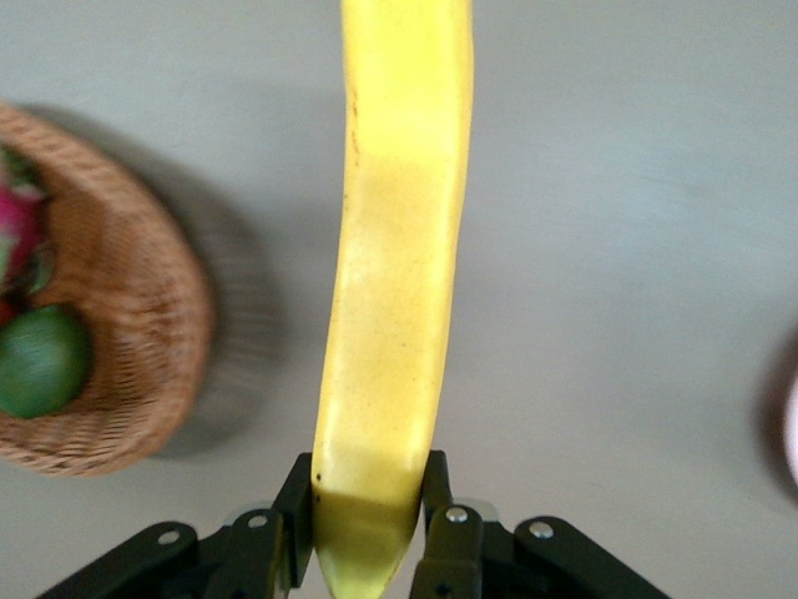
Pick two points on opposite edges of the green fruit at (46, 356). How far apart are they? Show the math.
True size ≈ 7.8 cm
Endpoints: (46, 307), (46, 413)
Size in pixels = 413 − 307 = 106 px
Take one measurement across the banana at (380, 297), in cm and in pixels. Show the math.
True size ≈ 3.2 cm
Endpoints: (333, 294), (450, 302)
Size in pixels = √((450 − 333)² + (302 − 294)²) = 117 px
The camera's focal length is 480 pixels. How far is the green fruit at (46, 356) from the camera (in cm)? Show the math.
Distance from the camera = focal length × true size / size in pixels = 480 × 7.8 / 106 = 35.3 cm
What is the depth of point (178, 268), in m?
0.309
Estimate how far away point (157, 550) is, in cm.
10.3
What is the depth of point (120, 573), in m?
0.096
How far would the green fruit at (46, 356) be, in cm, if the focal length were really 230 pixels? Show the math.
Distance from the camera = focal length × true size / size in pixels = 230 × 7.8 / 106 = 16.9 cm
